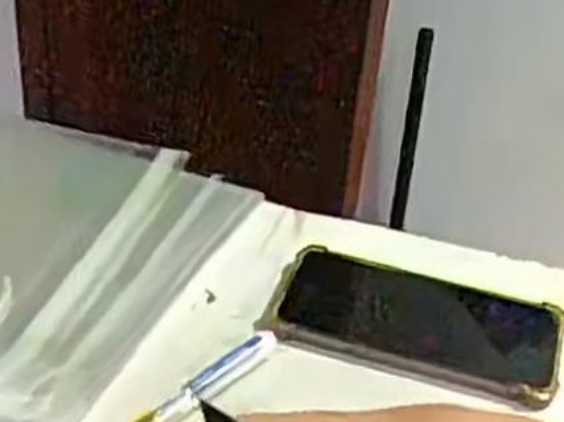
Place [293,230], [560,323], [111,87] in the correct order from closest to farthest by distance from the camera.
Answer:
[560,323], [293,230], [111,87]

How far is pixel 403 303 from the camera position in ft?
1.966

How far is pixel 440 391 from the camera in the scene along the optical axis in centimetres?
53.7

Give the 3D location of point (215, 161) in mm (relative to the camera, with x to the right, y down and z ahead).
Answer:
(-61, -46, 904)

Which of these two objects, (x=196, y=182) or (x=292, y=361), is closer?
(x=292, y=361)

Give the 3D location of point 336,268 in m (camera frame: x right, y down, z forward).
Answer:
(0.033, 0.035, 0.600)

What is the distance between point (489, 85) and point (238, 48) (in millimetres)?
747

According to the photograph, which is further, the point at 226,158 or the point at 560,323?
the point at 226,158

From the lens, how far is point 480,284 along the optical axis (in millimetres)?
598

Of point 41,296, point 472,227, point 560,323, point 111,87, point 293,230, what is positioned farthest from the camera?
point 472,227

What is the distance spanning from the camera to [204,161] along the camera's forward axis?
0.909m

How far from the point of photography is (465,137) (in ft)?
5.175

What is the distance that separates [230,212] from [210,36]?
15.0 centimetres

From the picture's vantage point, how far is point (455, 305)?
23.45 inches

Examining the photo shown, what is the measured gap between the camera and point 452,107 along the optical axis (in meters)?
1.455

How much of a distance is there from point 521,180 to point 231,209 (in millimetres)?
1095

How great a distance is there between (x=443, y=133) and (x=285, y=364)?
3.433 feet

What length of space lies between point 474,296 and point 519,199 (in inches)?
46.31

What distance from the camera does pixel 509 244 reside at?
187.2 centimetres

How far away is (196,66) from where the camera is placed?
0.778 m

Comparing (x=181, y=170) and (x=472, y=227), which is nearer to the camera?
(x=181, y=170)

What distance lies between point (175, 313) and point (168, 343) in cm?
2.7

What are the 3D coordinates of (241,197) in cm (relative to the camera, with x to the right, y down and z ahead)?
(-2.8, -0.9, 65.9)
